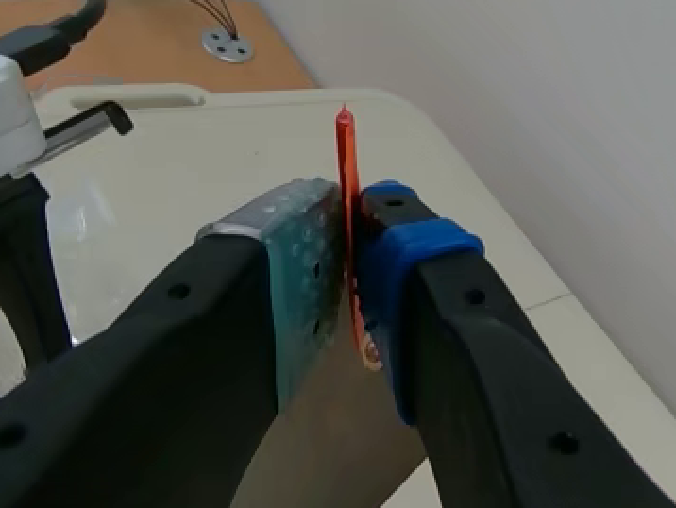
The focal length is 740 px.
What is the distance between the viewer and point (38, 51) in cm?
19.9

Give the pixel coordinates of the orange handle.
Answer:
[346,144]

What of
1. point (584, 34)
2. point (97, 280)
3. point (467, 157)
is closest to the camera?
point (97, 280)

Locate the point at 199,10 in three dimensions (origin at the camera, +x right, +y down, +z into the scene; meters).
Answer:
(-0.204, -0.361, 1.094)

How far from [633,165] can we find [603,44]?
4.87 inches

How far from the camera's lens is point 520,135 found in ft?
2.626

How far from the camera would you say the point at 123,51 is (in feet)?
3.192

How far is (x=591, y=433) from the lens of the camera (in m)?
0.067

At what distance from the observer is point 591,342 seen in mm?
586

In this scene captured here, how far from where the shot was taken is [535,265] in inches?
24.63

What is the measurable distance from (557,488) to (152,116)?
1.824 feet

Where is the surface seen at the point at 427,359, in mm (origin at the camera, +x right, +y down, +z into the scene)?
(12, 14, 98)

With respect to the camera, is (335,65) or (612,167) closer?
(612,167)

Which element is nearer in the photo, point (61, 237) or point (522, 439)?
point (522, 439)

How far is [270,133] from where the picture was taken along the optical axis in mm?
616

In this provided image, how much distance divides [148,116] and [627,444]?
0.434 metres

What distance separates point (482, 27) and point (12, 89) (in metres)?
0.709

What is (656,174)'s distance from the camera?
2.226 feet
